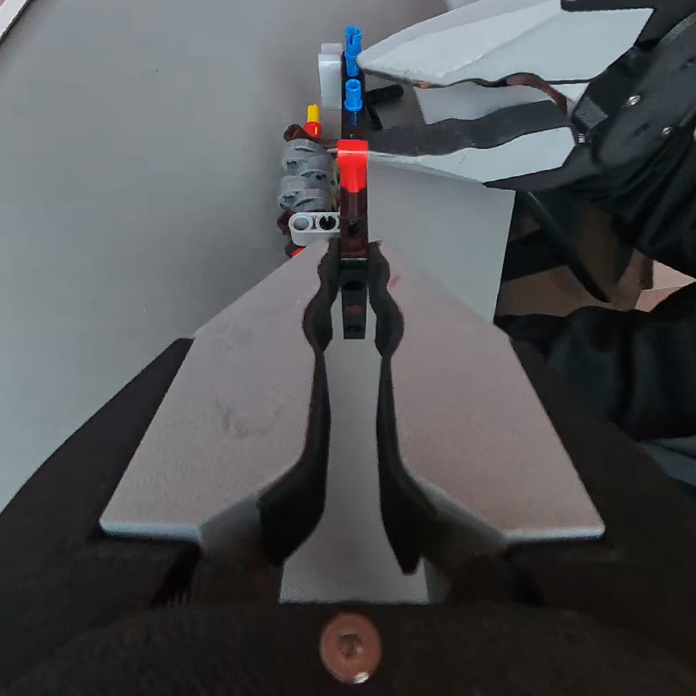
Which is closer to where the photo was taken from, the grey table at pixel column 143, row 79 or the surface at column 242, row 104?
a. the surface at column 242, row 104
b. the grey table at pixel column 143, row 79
b. the grey table at pixel column 143, row 79
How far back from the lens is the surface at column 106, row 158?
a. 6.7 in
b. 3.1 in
a. 6.7 in
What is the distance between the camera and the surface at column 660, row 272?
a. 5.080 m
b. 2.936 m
b. 2.936 m
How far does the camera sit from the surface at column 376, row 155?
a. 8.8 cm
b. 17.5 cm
b. 17.5 cm
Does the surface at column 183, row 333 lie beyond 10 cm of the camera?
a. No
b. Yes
b. Yes
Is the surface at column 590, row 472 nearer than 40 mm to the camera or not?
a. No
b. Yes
a. No
